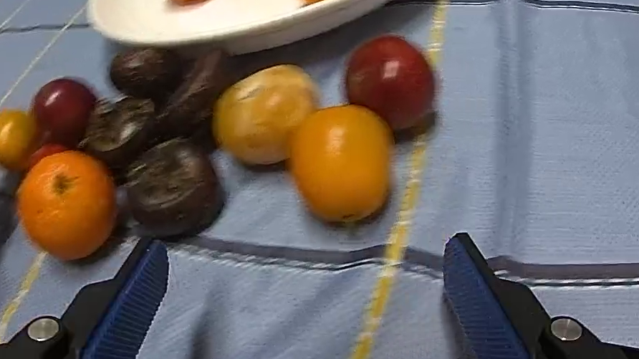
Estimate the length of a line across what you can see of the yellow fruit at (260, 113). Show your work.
True size ≈ 4.2 cm
Endpoints: (235, 157), (289, 65)
Size in the image = √((289 − 235)² + (157 − 65)²) = 107 px
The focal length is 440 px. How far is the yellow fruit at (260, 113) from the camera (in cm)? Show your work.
Depth = focal length × true size / size in the image = 440 × 4.2 / 107 = 17.3 cm
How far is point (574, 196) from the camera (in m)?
0.139
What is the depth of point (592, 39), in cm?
19.3
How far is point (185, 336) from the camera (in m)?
0.138
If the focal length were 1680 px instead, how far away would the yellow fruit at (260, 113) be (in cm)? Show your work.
Depth = focal length × true size / size in the image = 1680 × 4.2 / 107 = 65.9 cm
